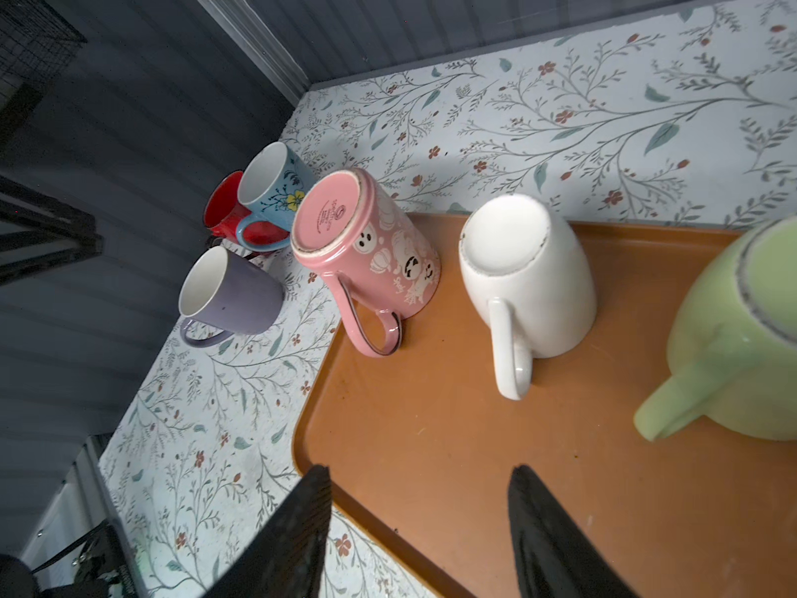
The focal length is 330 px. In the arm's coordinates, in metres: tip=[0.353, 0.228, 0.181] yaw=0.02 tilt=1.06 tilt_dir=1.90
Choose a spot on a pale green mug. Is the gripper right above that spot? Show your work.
Pale green mug: pixel (791, 347)
Where the gripper would land: (542, 493)
Offset right in the picture ≈ 0.110 m
Offset up in the picture ≈ 0.039 m
Picture right, in the arm's axes = (cos(yaw), sin(yaw)) = (cos(0.02), sin(0.02)) = (1.000, 0.020)
Picture up, in the arm's axes = (-sin(yaw), cos(yaw)) = (-0.020, 1.000)
Move = offset right × picture right + offset up × picture up = 0.110 × (1.000, 0.020) + 0.039 × (-0.020, 1.000) = (0.109, 0.041) m
Target = tip + move = (0.353, 0.228) + (0.109, 0.041) = (0.462, 0.269) m
Length of the move = √(0.109² + 0.041²) = 0.116 m
Lined up (within 0.02 m)? 0.116 ≥ 0.02, so no
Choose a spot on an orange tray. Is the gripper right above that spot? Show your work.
Orange tray: pixel (714, 512)
Where the gripper would land: (542, 493)
Offset right in the picture ≈ 0.088 m
Offset up in the picture ≈ -0.009 m
Picture right, in the arm's axes = (cos(yaw), sin(yaw)) = (cos(0.02), sin(0.02)) = (1.000, 0.020)
Picture up, in the arm's axes = (-sin(yaw), cos(yaw)) = (-0.020, 1.000)
Move = offset right × picture right + offset up × picture up = 0.088 × (1.000, 0.020) + (-0.009) × (-0.020, 1.000) = (0.088, -0.007) m
Target = tip + move = (0.353, 0.228) + (0.088, -0.007) = (0.441, 0.221) m
Length of the move = √(0.088² + (-0.007)²) = 0.088 m
Lined up (within 0.02 m)? 0.088 ≥ 0.02, so no
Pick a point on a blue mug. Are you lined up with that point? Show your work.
Blue mug: pixel (276, 183)
Where the gripper would land: (542, 493)
Offset right in the picture ≈ -0.214 m
Offset up in the picture ≈ 0.271 m
Picture right, in the arm's axes = (cos(yaw), sin(yaw)) = (cos(0.02), sin(0.02)) = (1.000, 0.020)
Picture up, in the arm's axes = (-sin(yaw), cos(yaw)) = (-0.020, 1.000)
Move = offset right × picture right + offset up × picture up = -0.214 × (1.000, 0.020) + 0.271 × (-0.020, 1.000) = (-0.219, 0.267) m
Target = tip + move = (0.353, 0.228) + (-0.219, 0.267) = (0.134, 0.495) m
Length of the move = √((-0.219)² + 0.267²) = 0.345 m
Lined up (within 0.02 m)? 0.345 ≥ 0.02, so no
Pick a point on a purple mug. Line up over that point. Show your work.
Purple mug: pixel (229, 295)
Where the gripper would land: (542, 493)
Offset right in the picture ≈ -0.299 m
Offset up in the picture ≈ 0.181 m
Picture right, in the arm's axes = (cos(yaw), sin(yaw)) = (cos(0.02), sin(0.02)) = (1.000, 0.020)
Picture up, in the arm's axes = (-sin(yaw), cos(yaw)) = (-0.020, 1.000)
Move = offset right × picture right + offset up × picture up = -0.299 × (1.000, 0.020) + 0.181 × (-0.020, 1.000) = (-0.303, 0.175) m
Target = tip + move = (0.353, 0.228) + (-0.303, 0.175) = (0.050, 0.403) m
Length of the move = √((-0.303)² + 0.175²) = 0.350 m
Lined up to begin with (within 0.02 m)? 0.350 ≥ 0.02, so no
